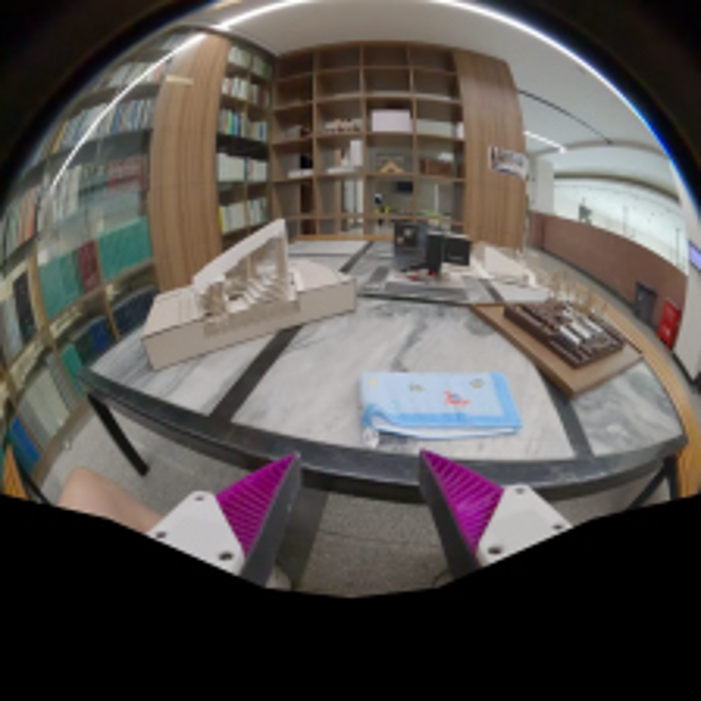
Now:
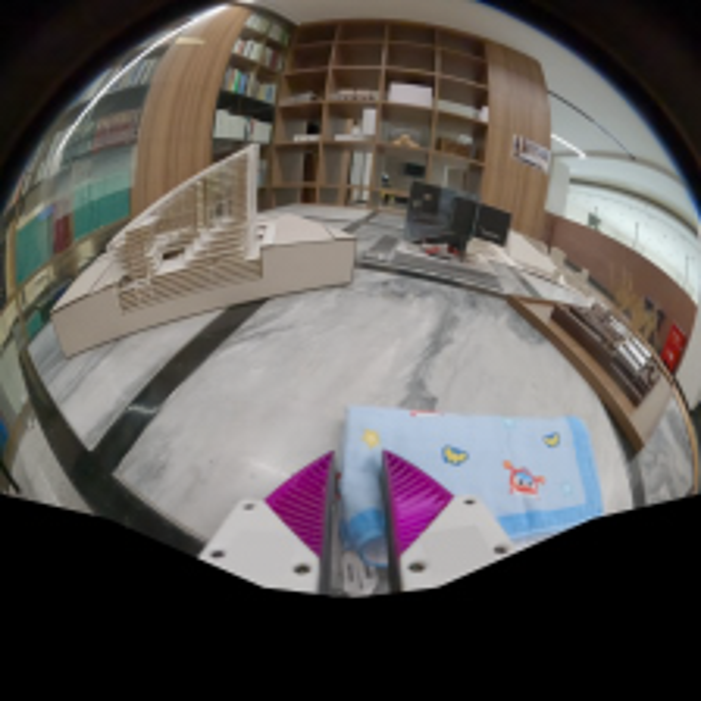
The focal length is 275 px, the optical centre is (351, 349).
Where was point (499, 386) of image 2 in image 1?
[448, 361]
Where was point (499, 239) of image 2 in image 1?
[463, 261]
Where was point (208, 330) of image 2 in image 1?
[269, 345]
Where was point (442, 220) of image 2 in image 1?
[421, 250]
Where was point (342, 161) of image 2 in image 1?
[335, 190]
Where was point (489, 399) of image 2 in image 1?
[441, 367]
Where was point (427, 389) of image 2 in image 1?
[402, 365]
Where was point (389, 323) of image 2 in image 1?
[381, 333]
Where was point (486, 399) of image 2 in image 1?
[439, 367]
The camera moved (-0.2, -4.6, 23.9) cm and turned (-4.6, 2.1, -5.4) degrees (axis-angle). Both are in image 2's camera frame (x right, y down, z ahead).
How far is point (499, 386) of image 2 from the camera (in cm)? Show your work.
Match in image 1: (448, 361)
Lens distortion: too large to triangulate
Estimated depth ≈ 29.1 cm
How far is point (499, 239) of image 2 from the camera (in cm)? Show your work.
Match in image 1: (463, 261)
Lens distortion: too large to triangulate
Estimated depth ≈ 59.7 cm
